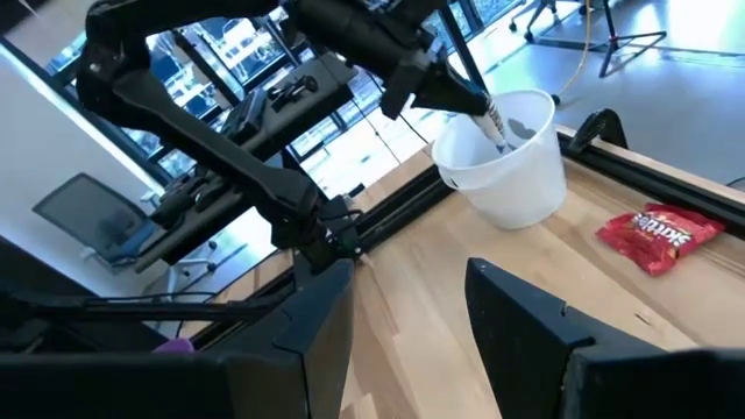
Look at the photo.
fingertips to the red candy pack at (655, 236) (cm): 33.5
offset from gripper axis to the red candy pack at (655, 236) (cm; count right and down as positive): [24.1, 8.7]
